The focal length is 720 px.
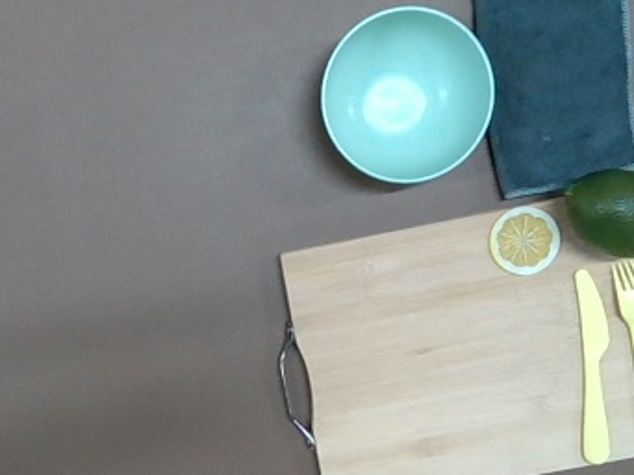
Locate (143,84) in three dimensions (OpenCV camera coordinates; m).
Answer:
(-0.147, -0.130, 0.605)

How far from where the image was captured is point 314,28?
0.618 m

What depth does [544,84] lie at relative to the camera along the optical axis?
63.8cm

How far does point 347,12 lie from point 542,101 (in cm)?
17.8

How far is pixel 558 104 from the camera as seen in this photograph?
2.101 ft

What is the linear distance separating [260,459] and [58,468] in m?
0.185

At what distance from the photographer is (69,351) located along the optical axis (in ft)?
2.001

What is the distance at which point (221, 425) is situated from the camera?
62.8 cm

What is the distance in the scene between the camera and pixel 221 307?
2.043 feet

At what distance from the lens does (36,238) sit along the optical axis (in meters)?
0.602

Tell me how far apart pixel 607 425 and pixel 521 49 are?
33.2cm

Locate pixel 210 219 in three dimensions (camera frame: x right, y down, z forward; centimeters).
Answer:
(-9.2, -1.5, 61.8)

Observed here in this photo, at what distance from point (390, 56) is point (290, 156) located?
0.373ft

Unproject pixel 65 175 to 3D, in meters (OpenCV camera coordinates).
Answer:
(-0.216, -0.054, 0.601)

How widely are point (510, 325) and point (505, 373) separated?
0.043m

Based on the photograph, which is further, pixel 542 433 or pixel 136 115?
pixel 542 433

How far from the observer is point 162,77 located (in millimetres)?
606

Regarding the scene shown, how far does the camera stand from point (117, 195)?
608 millimetres

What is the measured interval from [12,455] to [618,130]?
599 mm
